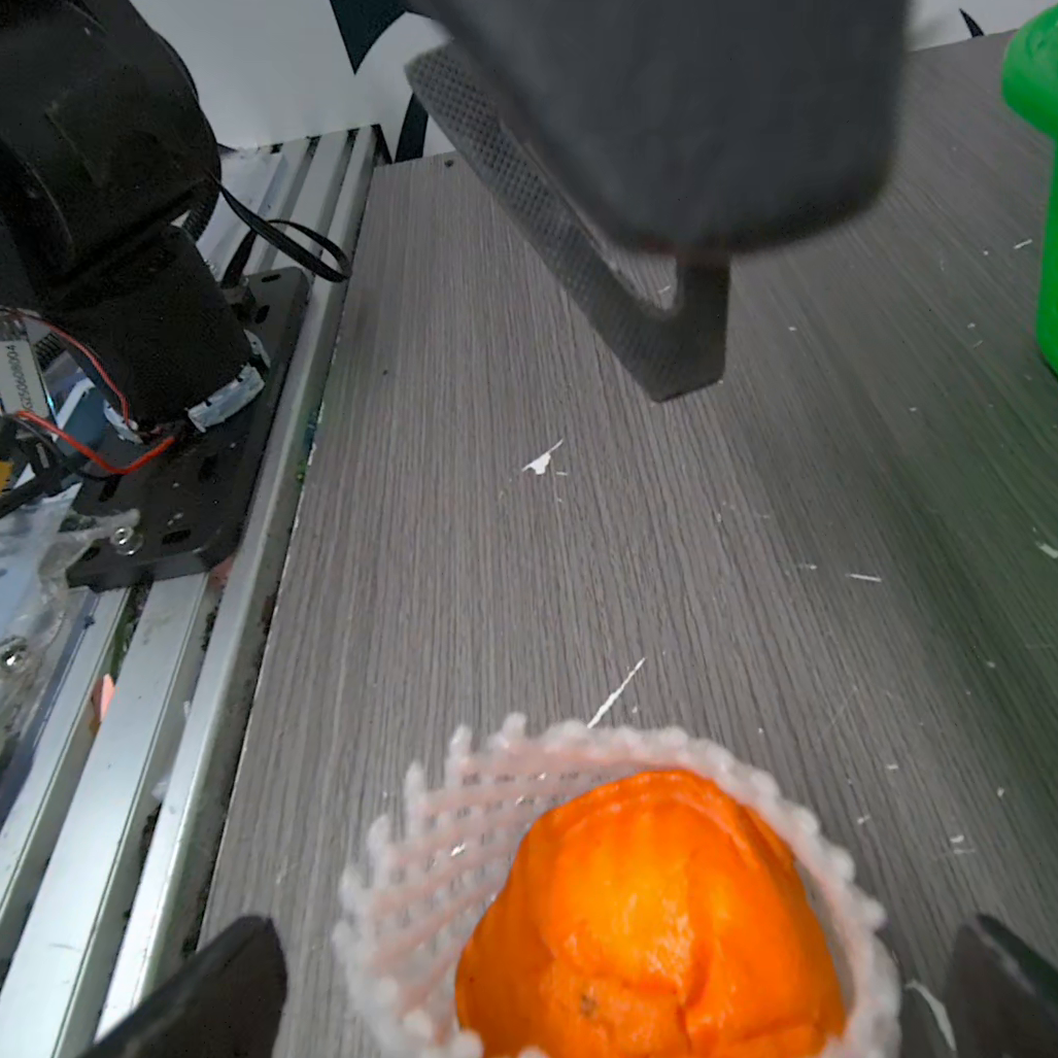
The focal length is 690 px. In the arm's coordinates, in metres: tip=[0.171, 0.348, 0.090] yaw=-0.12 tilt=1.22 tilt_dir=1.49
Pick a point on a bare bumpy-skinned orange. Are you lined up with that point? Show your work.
Bare bumpy-skinned orange: pixel (644, 956)
Going straight down, the gripper lands at: (639, 975)
Gap right in the image ~ 0.001 m
Gap up in the image ~ 0.002 m
Image right, in the arm's axes = (cos(yaw), sin(yaw)) = (cos(-0.12), sin(-0.12)) = (0.993, -0.120)
Image up, in the arm's axes = (-sin(yaw), cos(yaw)) = (0.120, 0.993)
Move = gap right * image right + gap up * image up = 0.001 * (0.993, -0.120) + 0.002 * (0.120, 0.993) = (0.001, 0.002) m
Target = tip + move = (0.171, 0.348) + (0.001, 0.002) = (0.172, 0.350) m
Distance to move = sqrt(0.001**2 + 0.002**2) = 0.002 m
Lined up (within 0.02 m)? 0.002 < 0.02, so yes
